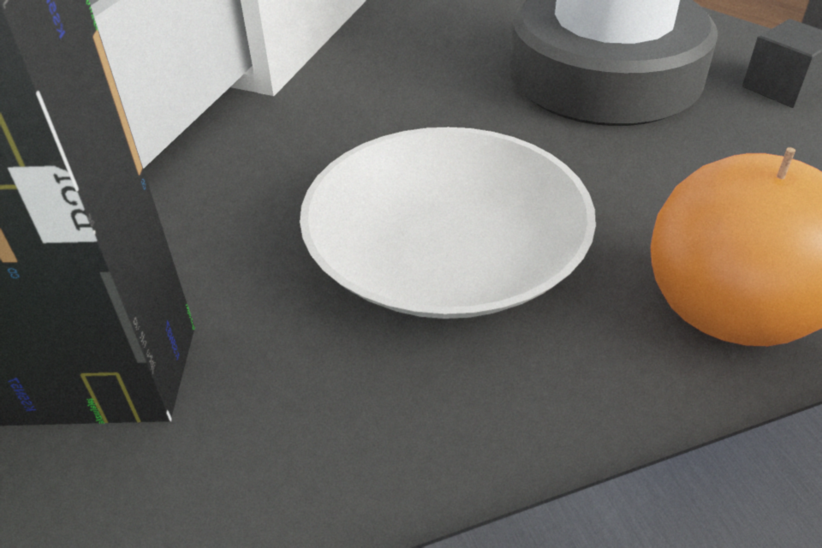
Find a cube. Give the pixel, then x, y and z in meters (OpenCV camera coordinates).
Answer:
(786,63), at (0.185, -0.104, 0.373)

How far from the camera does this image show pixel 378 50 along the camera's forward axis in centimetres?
43.6

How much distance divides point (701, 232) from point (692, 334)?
0.163 ft

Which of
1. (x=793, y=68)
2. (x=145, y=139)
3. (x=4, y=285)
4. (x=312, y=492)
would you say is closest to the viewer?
(x=4, y=285)

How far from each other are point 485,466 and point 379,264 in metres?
0.10

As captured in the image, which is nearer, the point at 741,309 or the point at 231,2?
the point at 741,309

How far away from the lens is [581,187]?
0.30 metres

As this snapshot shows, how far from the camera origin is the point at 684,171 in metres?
0.34

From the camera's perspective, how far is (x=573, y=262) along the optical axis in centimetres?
26.7

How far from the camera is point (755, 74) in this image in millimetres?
388

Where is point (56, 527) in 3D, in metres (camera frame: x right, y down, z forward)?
(-0.105, 0.075, 0.224)

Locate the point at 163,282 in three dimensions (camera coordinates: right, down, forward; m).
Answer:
(-0.081, 0.003, 0.247)

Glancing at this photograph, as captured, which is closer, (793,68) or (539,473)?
(539,473)

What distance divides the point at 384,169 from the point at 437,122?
67 mm

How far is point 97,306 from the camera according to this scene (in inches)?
8.36

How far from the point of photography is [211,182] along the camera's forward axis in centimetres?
34.7

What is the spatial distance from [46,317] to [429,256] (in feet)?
0.47

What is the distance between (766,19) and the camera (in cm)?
230.7
